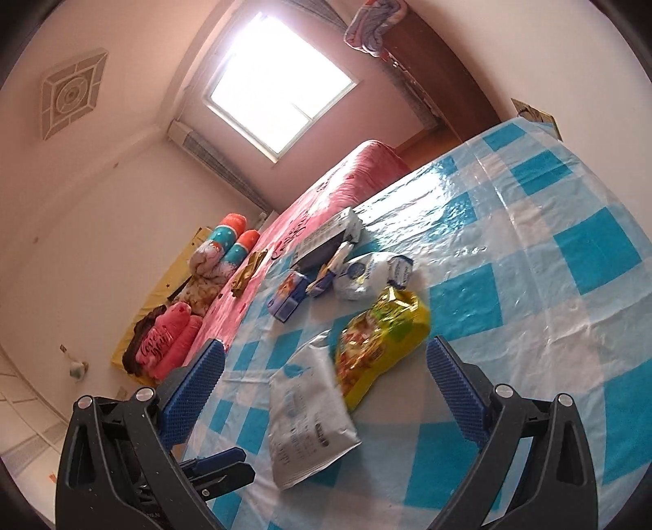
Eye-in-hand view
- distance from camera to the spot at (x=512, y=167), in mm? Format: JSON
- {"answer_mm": 195}
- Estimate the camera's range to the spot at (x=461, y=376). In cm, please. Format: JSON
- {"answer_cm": 7.7}
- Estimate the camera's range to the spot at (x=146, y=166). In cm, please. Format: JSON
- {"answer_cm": 240.8}
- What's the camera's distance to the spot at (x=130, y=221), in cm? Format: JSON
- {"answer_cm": 211.1}
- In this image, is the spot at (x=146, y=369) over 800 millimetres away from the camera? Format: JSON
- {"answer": true}
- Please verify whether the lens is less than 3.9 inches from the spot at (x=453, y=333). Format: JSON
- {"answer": false}
